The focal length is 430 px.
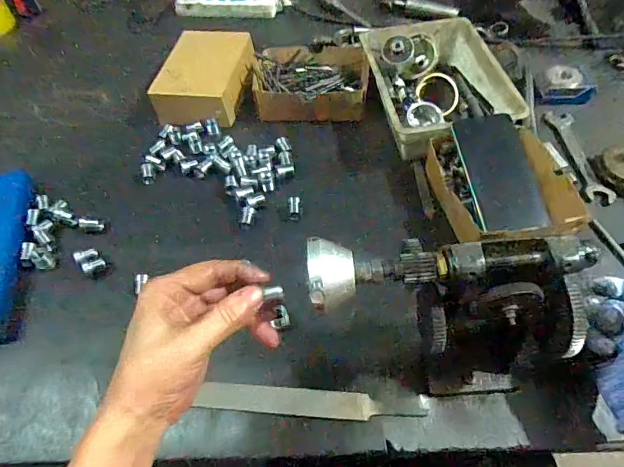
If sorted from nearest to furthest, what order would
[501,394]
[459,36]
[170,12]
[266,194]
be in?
[501,394], [266,194], [459,36], [170,12]

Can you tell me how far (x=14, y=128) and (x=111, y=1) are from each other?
0.326 m

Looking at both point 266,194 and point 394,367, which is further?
point 266,194

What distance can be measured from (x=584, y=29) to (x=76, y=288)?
0.930 m

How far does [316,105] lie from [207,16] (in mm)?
388

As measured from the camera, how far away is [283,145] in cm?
60.8

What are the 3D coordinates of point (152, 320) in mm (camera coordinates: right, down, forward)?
(-98, 53, 261)

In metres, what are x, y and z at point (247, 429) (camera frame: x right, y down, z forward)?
(-0.060, 0.182, 0.394)

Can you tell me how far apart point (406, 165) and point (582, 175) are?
0.228 metres

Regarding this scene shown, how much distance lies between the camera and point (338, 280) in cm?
28.0

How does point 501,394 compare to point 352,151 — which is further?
point 352,151

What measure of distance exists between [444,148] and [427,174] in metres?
0.041

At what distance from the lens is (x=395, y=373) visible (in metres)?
0.406

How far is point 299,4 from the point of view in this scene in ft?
2.831

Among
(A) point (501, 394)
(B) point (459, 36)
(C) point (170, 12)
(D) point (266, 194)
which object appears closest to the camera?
(A) point (501, 394)

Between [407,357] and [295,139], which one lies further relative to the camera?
[295,139]

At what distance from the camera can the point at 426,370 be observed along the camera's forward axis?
40.7 cm

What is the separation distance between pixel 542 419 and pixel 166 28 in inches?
34.46

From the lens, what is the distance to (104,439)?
0.817 feet

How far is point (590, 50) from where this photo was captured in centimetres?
73.9

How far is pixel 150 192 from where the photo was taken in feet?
1.977

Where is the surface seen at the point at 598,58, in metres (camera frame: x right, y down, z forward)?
(0.487, -0.299, 0.725)

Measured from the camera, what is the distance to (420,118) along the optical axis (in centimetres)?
57.8
